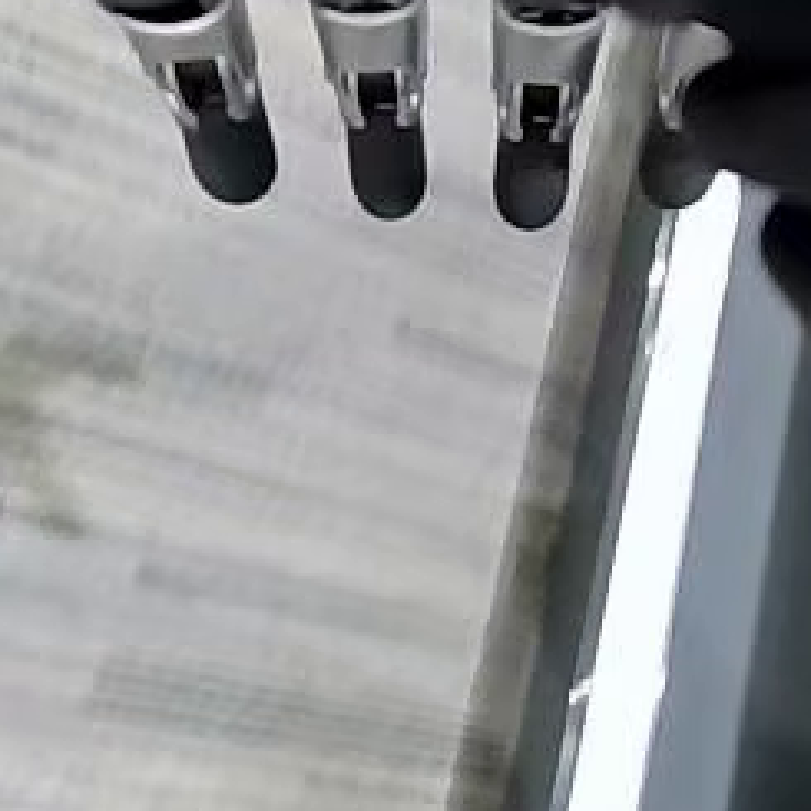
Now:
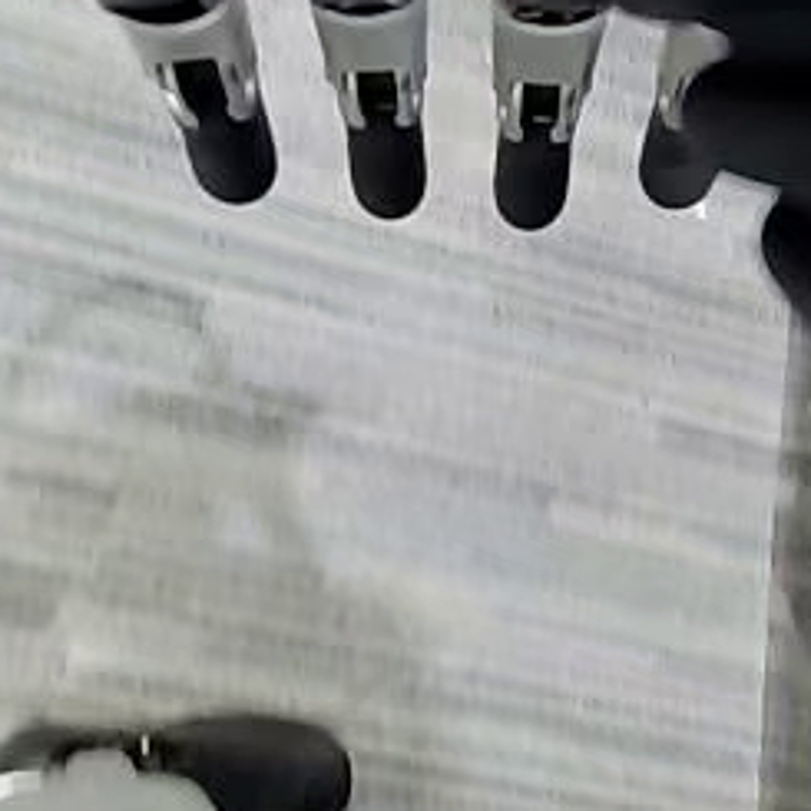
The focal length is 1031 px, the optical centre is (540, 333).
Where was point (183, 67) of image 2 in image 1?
on the gripper
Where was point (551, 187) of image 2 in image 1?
on the gripper
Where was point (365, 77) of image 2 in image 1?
on the gripper
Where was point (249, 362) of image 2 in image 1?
out of view
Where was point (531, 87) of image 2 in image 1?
on the gripper
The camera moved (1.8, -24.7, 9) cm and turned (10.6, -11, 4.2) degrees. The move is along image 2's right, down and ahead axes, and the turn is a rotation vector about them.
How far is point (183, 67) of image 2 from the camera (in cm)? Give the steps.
Same point in image 1: it moves with the camera, so can't triangulate
Estimated depth ≈ 16.5 cm
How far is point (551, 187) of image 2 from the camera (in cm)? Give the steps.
Same point in image 1: it moves with the camera, so can't triangulate
Estimated depth ≈ 19.8 cm
